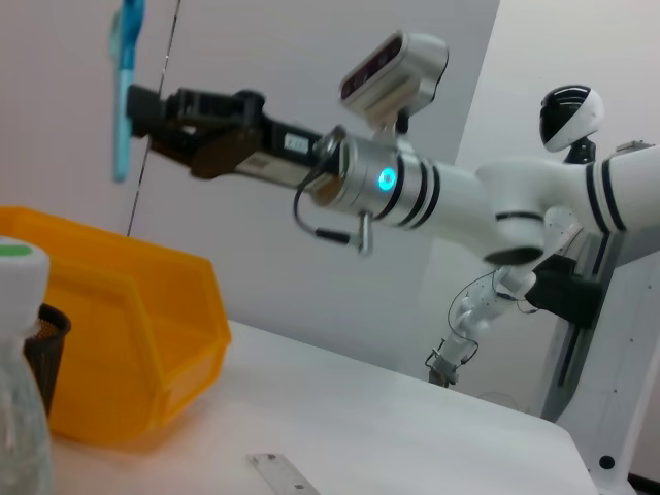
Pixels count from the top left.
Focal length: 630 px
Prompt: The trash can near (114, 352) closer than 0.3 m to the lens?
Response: no

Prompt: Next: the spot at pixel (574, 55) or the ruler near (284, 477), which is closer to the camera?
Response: the ruler near (284, 477)

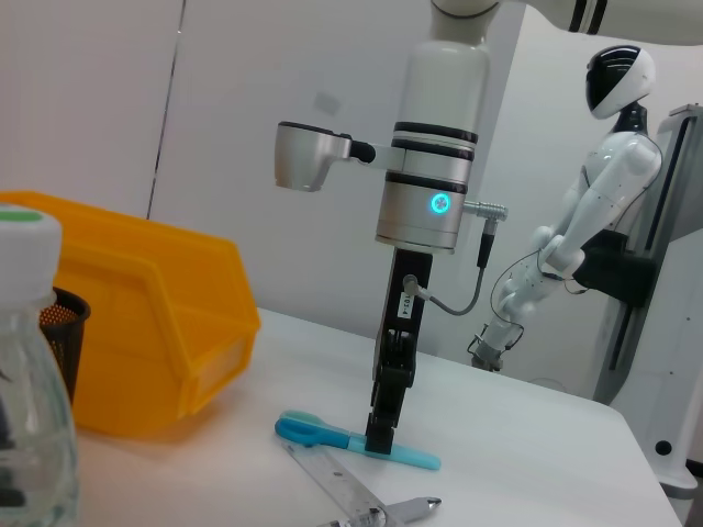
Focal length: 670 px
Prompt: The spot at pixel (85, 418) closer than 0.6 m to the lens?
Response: yes

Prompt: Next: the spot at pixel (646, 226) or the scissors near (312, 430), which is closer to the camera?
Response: the scissors near (312, 430)

